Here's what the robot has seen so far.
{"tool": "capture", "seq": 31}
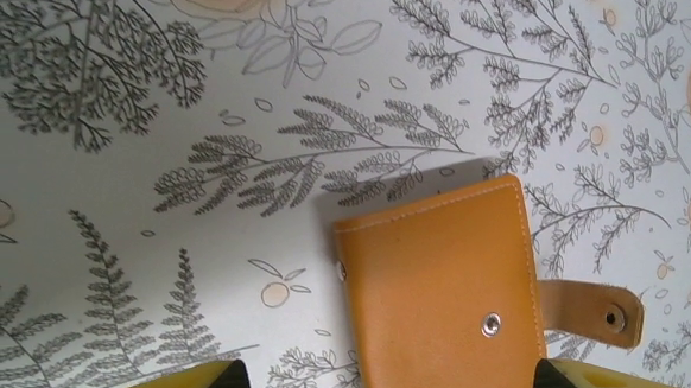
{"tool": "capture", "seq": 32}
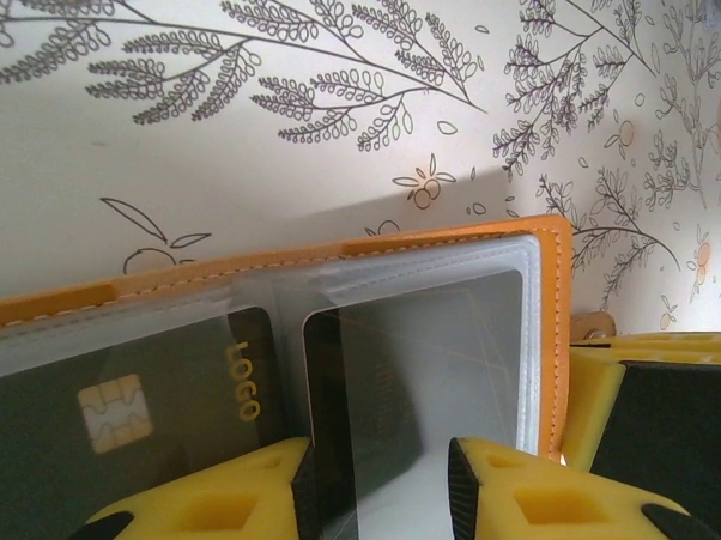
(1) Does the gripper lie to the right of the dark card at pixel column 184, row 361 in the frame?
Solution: Yes.
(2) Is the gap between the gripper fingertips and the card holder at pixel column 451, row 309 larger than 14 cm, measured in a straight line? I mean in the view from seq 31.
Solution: No.
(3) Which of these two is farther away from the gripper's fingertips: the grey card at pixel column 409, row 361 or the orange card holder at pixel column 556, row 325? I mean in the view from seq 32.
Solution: orange card holder
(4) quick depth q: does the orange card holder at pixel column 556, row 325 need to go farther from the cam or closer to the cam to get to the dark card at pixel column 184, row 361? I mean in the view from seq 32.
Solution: closer
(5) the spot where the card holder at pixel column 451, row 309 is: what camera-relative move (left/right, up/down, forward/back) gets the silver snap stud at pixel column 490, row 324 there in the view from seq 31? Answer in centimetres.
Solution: left 1.6, up 0.8, back 0.9
